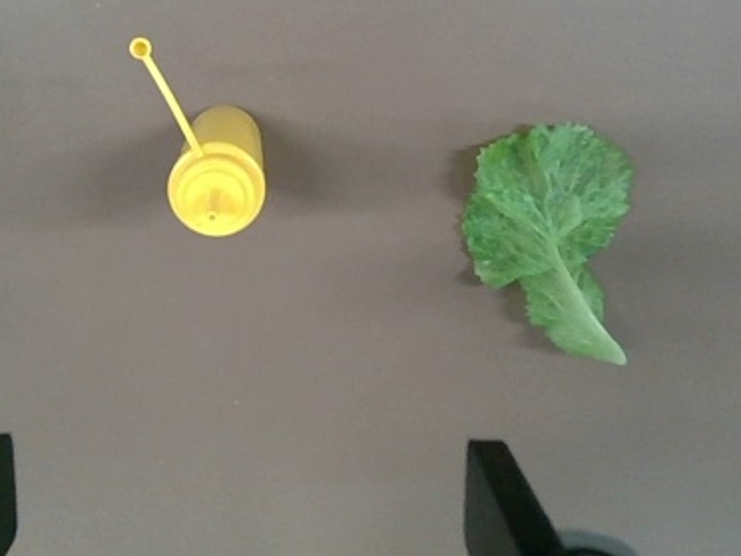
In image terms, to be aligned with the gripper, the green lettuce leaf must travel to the left.
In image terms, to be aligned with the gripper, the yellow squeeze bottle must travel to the right.
